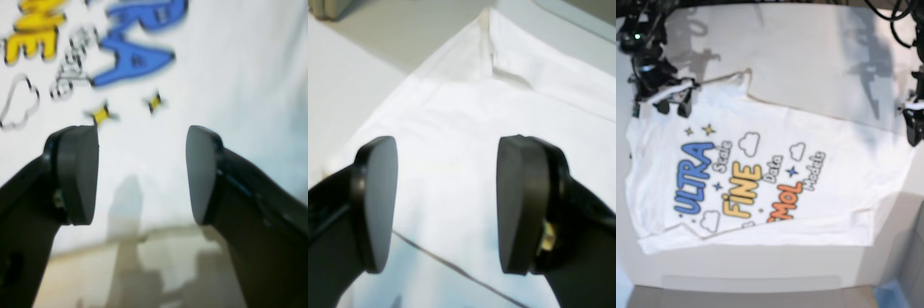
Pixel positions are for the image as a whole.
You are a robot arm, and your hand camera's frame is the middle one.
The vector from the t-shirt located at (x=459, y=108) to the surface at (x=540, y=185) has a length of 20.1 centimetres.
The distance between the lens and the t-shirt located at (x=459, y=108) is 27.7 centimetres.
The photo places the surface at (x=458, y=261) at a depth of 19.7 centimetres.
